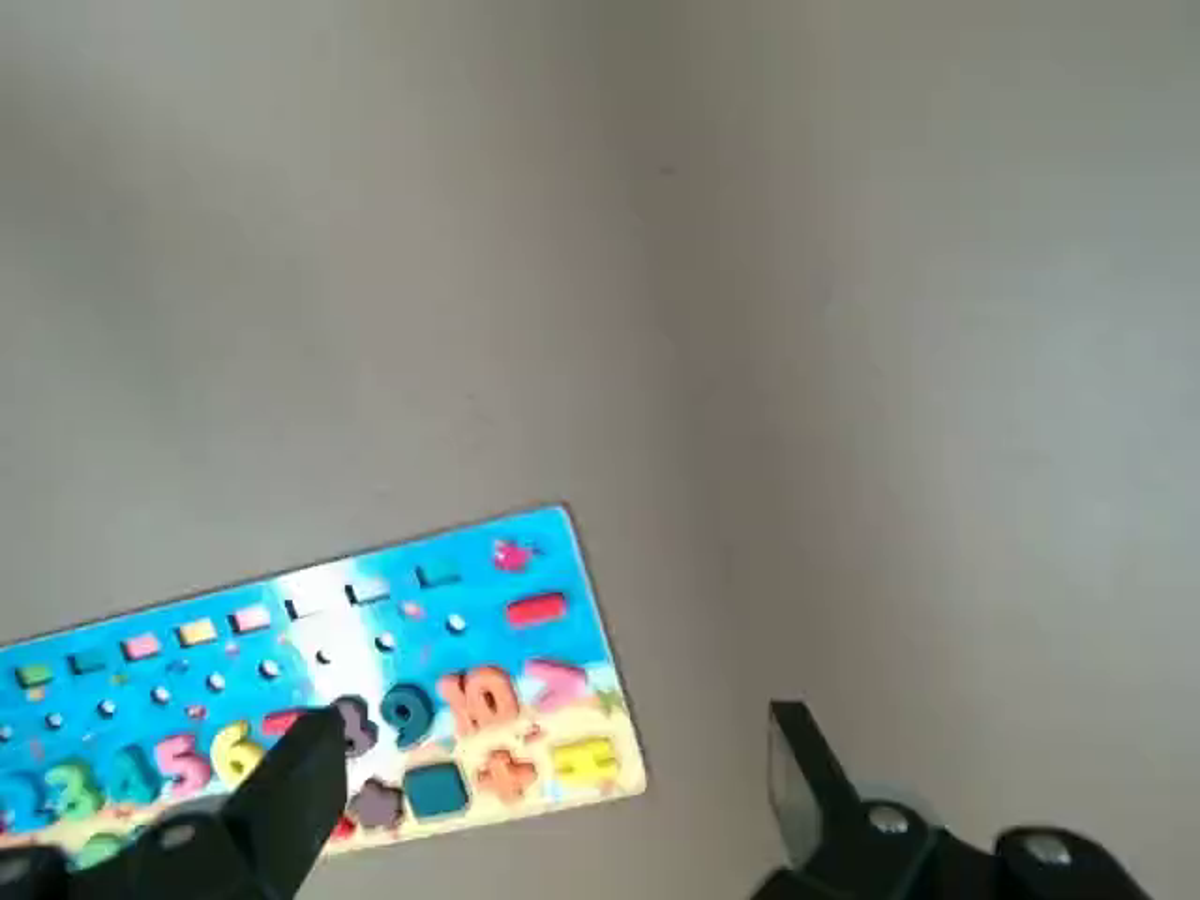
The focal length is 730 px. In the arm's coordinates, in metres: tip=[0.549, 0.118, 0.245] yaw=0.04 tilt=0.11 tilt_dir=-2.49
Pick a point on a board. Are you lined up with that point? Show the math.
Board: at (456, 645)
Where the gripper would land: (627, 475)
Error right in the image ~ -0.098 m
Error up in the image ~ -0.102 m
Image right, in the arm's axes = (cos(yaw), sin(yaw)) = (cos(0.04), sin(0.04)) = (0.999, 0.040)
Image up, in the arm's axes = (-sin(yaw), cos(yaw)) = (-0.040, 0.999)
Move = error right * image right + error up * image up = -0.098 * (0.999, 0.040) + (-0.102) * (-0.040, 0.999) = (-0.094, -0.106) m
Target = tip + move = (0.549, 0.118) + (-0.094, -0.106) = (0.455, 0.012) m
Length of the move = sqrt((-0.094)**2 + (-0.106)**2) = 0.142 m
Lined up (within 0.02 m)? 0.142 >= 0.02, so no
